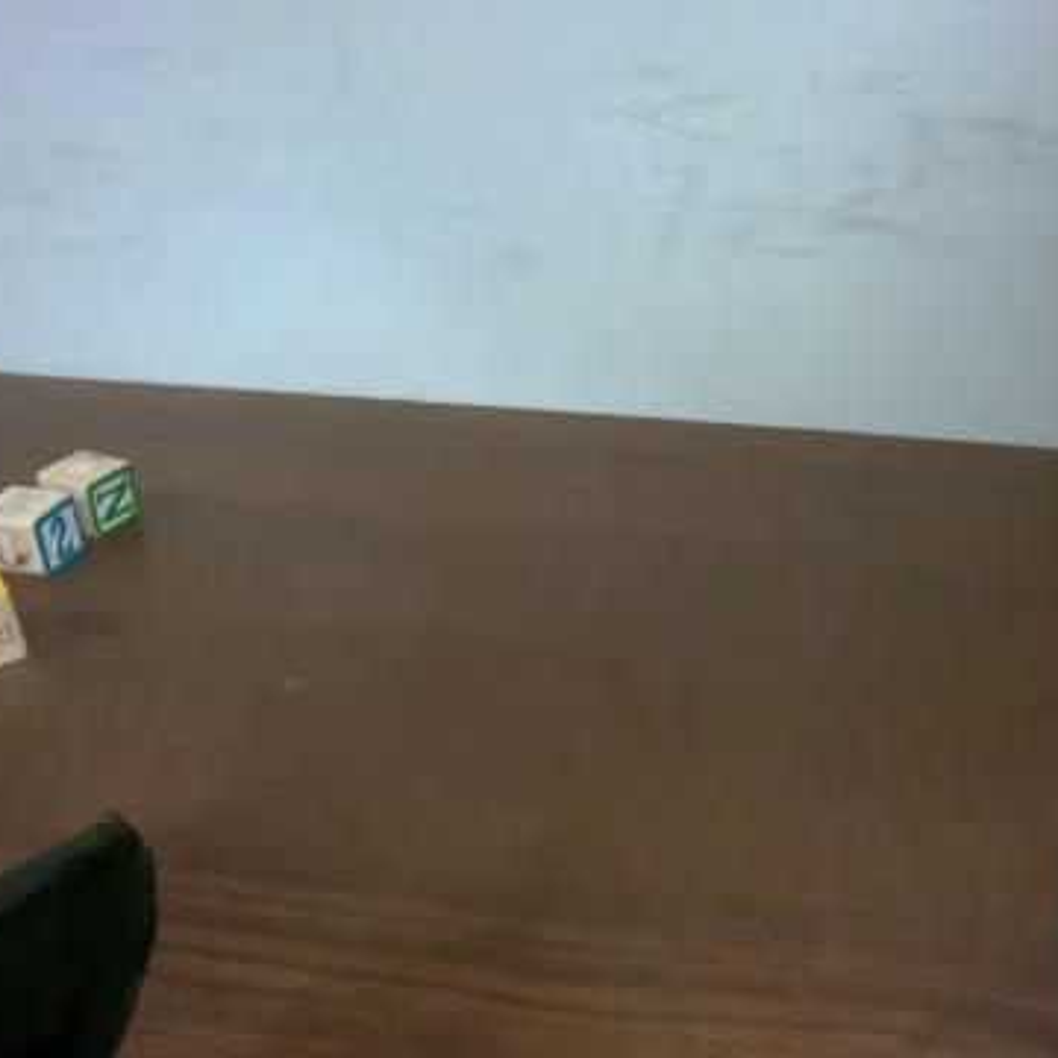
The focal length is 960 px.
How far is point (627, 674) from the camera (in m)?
0.39
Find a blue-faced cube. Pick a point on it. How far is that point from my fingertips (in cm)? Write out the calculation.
Where the fingertips would meet: at (603, 875), depth ≈ 9.5 cm
Blue-faced cube: at (30, 542), depth ≈ 42.0 cm
Ahead = object depth - fingertip depth = 42.0 - 9.5 = 32.5 cm
Right of the fingertips ≈ -25.5 cm
Down from the fingertips ≈ -2.7 cm
Straight-line distance = sqrt(ahead^2 + right^2 + down^2) = sqrt(32.5^2 + (-25.5)^2 + (-2.7)^2) = 41.4 cm
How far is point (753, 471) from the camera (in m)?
0.56
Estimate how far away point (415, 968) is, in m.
0.27
